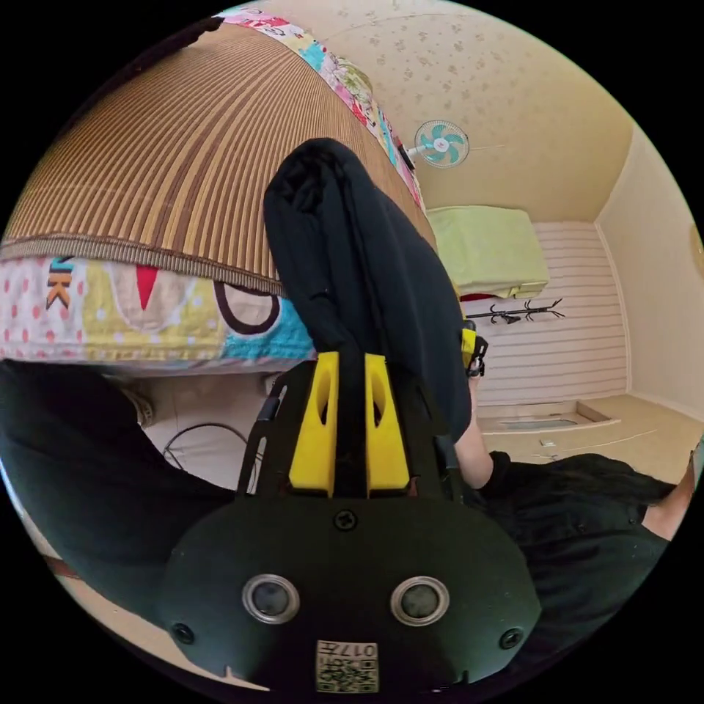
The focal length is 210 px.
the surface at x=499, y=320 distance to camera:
191 cm
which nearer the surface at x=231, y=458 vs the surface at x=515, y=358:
The surface at x=231, y=458
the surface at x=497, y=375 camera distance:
205 cm
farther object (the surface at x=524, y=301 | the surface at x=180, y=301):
The surface at x=524, y=301
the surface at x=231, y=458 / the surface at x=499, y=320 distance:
254 cm
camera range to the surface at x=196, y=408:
58 cm
